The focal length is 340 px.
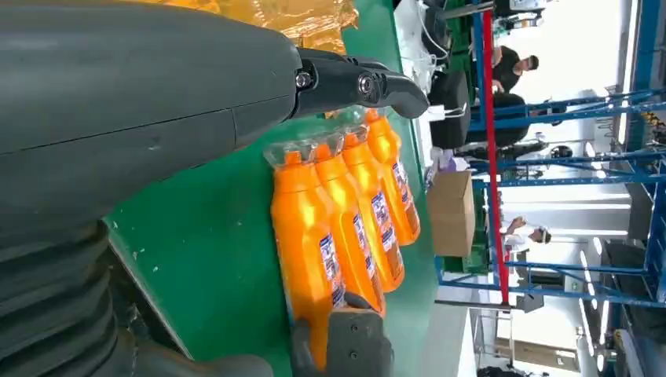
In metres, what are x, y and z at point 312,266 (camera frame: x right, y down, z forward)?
(-0.030, 0.087, 0.383)

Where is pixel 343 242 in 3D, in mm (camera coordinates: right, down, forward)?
(6, 68, 439)

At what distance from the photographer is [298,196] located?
14.95 inches

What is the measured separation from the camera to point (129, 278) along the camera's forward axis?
25.9 cm

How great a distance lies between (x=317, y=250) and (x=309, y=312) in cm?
7.1

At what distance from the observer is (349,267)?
1.468 ft

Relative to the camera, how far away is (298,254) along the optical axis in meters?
0.382

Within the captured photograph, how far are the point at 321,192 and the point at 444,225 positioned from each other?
0.743m

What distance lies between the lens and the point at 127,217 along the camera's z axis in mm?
257

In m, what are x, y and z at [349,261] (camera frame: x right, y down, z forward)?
(0.013, 0.095, 0.447)

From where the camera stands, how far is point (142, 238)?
267mm

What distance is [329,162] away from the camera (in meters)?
0.422

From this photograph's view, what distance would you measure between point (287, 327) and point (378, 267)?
0.187 m

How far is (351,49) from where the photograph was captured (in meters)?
0.628

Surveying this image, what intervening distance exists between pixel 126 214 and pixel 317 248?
19.7cm

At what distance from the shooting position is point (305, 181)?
1.261 feet
